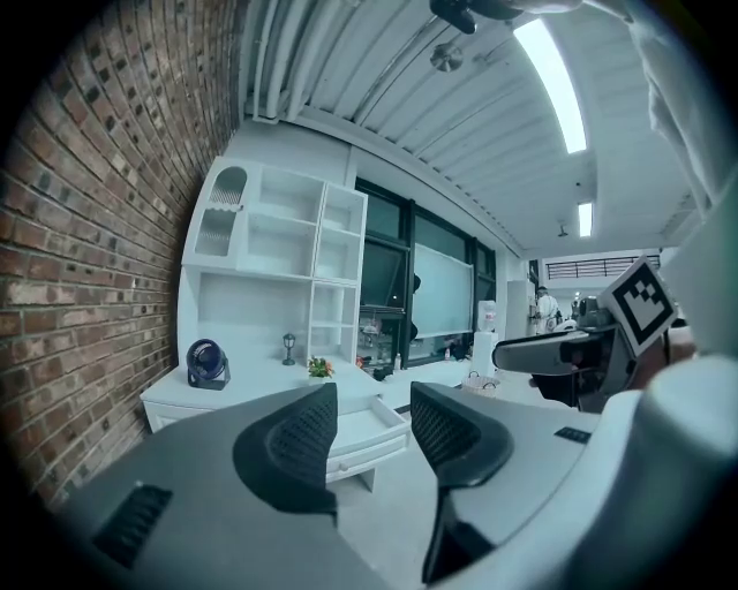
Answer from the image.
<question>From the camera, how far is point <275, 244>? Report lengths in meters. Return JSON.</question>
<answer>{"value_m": 1.1}</answer>
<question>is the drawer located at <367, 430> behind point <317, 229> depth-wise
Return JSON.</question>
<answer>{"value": false}</answer>
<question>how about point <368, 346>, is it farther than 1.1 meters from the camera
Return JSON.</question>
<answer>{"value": true}</answer>
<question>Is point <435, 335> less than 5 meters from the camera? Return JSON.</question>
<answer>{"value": true}</answer>
